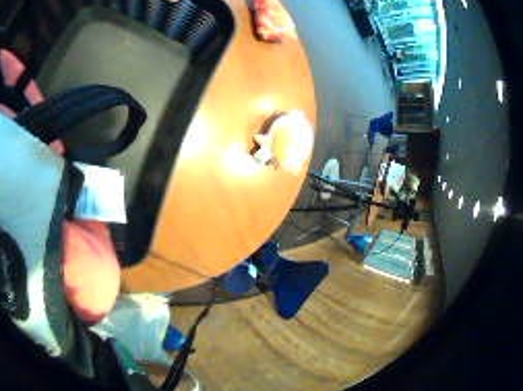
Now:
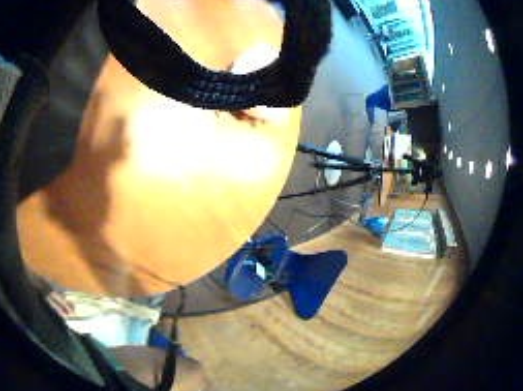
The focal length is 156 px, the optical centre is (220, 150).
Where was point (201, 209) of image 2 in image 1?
[229, 230]
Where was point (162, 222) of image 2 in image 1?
[202, 239]
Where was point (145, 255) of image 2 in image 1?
[186, 262]
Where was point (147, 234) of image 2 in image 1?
[191, 248]
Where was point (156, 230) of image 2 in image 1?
[197, 245]
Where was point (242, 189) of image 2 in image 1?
[258, 216]
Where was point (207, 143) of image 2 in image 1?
[241, 186]
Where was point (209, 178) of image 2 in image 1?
[238, 210]
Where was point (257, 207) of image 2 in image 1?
[266, 228]
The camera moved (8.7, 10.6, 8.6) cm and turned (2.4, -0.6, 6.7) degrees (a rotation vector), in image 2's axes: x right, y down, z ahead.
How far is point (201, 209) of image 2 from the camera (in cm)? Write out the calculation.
Same point in image 1: (229, 230)
Lens distortion: too large to triangulate
Depth ≈ 27.3 cm
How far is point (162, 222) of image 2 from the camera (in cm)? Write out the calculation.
Same point in image 1: (202, 239)
Lens distortion: too large to triangulate
Depth ≈ 24.2 cm
